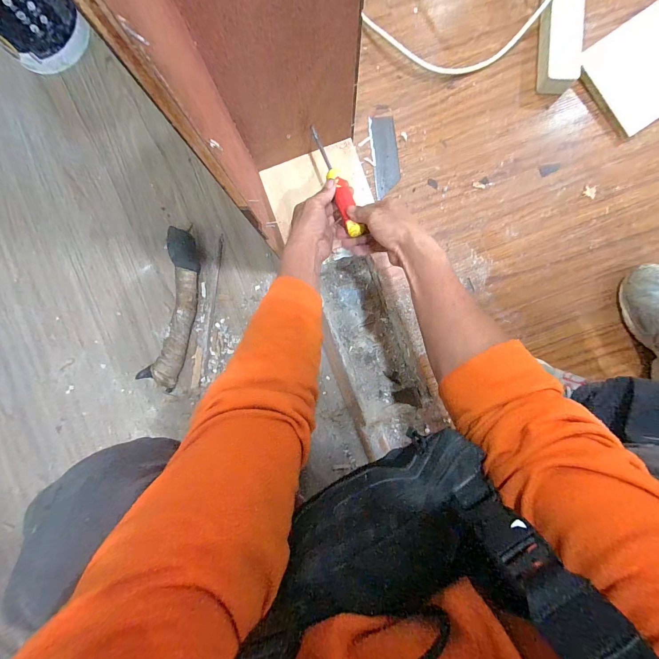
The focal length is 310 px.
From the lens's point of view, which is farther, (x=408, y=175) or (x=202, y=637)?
(x=408, y=175)

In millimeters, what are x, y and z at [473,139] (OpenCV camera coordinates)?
(281, -371, 595)

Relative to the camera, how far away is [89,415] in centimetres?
61.4

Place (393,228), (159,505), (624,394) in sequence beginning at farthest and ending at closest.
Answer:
1. (624,394)
2. (393,228)
3. (159,505)

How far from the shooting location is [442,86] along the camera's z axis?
590 mm

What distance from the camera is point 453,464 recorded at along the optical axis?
26.0 cm

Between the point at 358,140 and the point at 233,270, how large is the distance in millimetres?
355

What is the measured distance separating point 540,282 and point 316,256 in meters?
0.453

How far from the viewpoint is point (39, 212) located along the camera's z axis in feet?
2.037

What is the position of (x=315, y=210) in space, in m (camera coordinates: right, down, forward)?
(-0.021, -0.171, 0.439)

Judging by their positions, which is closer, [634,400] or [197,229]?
[634,400]

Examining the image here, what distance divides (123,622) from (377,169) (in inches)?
26.32

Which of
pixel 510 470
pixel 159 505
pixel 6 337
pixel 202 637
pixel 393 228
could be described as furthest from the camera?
pixel 6 337

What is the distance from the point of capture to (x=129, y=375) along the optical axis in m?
0.621

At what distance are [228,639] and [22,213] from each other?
2.750 feet

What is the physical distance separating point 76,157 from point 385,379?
77.8cm

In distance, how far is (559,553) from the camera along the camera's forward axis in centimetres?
19.3

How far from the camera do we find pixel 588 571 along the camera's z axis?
17.7cm

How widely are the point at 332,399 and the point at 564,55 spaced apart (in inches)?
30.09

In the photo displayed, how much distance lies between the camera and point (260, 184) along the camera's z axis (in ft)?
1.747

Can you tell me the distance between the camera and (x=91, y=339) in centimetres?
61.6

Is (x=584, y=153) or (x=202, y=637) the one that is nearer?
(x=202, y=637)

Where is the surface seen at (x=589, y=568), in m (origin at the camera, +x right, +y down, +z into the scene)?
(0.151, 0.139, 0.177)
